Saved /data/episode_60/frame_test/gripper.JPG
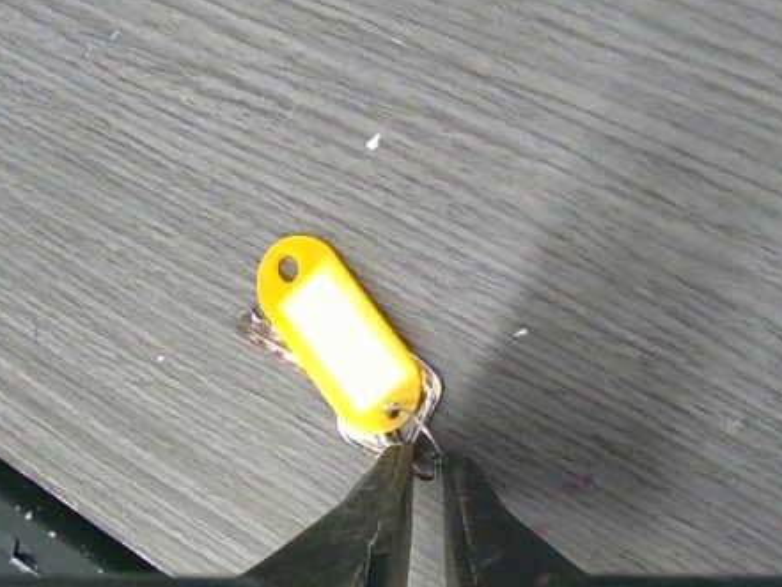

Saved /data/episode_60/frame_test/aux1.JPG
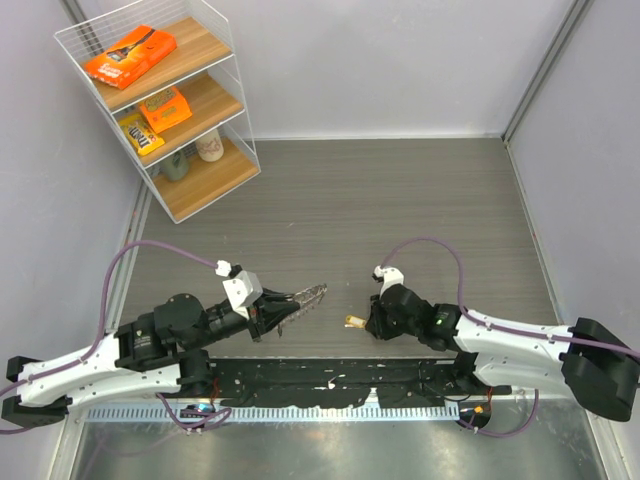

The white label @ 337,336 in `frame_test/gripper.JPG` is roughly 1.3cm across.
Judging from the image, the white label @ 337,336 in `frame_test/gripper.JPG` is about 3.1cm long.
